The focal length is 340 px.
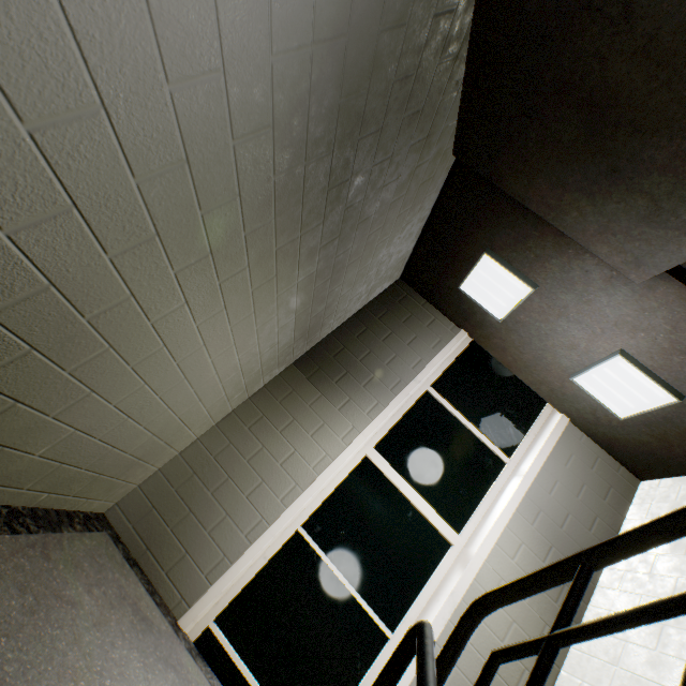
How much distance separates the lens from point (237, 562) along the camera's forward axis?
2387 millimetres

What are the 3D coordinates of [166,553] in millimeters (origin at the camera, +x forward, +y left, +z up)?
(2367, 1217, -1454)

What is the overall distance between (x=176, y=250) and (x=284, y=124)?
595 millimetres

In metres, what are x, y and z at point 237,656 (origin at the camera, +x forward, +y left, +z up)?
(2.30, 0.71, -2.10)

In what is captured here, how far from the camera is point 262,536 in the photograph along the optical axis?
8.14 ft

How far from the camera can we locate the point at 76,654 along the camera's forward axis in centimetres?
129

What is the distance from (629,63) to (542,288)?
5.49 ft

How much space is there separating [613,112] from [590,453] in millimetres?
2927

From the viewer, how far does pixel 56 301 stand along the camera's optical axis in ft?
3.46

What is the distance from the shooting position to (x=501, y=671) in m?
2.35

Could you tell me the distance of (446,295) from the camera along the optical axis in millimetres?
3516

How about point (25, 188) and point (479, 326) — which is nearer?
point (25, 188)

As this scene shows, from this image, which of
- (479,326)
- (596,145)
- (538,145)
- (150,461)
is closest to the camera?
(596,145)

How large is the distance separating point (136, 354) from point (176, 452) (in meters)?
1.44

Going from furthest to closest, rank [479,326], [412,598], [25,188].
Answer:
[479,326], [412,598], [25,188]

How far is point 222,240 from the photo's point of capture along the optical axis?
140 cm

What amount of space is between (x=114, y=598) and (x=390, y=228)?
2832 mm

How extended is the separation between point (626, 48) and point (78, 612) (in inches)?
122

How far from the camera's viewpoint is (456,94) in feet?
6.41

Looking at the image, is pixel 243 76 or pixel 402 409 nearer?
pixel 243 76

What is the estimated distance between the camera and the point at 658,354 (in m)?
2.41

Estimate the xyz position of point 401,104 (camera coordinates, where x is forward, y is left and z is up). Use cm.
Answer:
(164, -28, 114)
